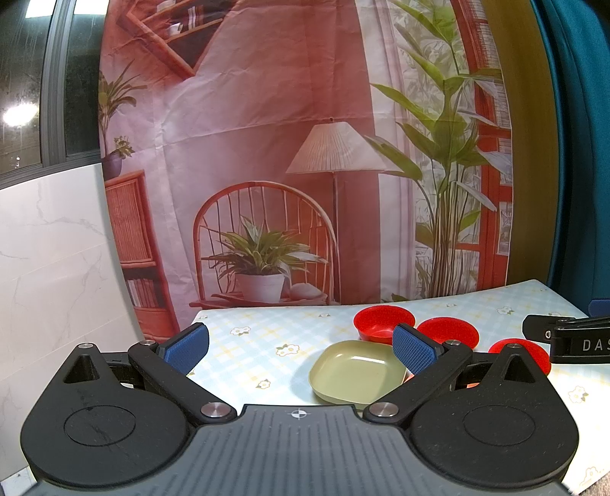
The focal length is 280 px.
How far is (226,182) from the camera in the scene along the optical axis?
2.359ft

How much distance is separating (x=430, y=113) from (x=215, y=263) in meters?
0.711

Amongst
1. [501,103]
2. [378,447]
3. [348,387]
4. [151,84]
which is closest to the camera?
[378,447]

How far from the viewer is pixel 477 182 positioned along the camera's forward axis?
2.020ft

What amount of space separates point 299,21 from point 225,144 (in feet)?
1.281

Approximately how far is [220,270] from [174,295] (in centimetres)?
20.2

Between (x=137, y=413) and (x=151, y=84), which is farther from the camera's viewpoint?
(x=151, y=84)

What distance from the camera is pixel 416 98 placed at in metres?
0.578

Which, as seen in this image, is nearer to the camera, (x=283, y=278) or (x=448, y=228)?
(x=448, y=228)

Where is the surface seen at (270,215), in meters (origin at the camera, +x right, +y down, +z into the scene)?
(-0.074, -0.109, 0.731)

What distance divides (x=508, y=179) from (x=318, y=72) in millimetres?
566

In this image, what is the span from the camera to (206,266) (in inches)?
31.91

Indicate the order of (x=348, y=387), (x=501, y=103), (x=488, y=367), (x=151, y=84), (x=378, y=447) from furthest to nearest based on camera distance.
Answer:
(x=151, y=84) > (x=501, y=103) > (x=348, y=387) > (x=488, y=367) > (x=378, y=447)

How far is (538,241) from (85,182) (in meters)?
1.580

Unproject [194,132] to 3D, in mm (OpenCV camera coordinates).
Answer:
(-285, -339, 686)

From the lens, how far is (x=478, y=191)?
621mm

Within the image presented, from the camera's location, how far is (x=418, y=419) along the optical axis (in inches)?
2.11

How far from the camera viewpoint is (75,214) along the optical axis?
797 mm

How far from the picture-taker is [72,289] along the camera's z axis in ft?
2.639

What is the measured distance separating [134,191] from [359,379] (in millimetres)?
801

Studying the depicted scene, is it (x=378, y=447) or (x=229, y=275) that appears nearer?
(x=378, y=447)

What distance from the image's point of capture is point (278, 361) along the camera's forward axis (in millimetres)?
506

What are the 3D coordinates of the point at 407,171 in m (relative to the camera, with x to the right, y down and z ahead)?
(0.265, -0.213, 0.643)
